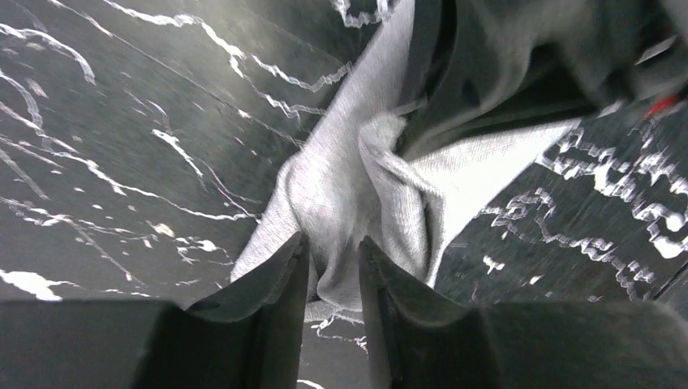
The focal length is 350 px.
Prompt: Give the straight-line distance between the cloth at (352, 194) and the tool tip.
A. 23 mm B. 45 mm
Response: A

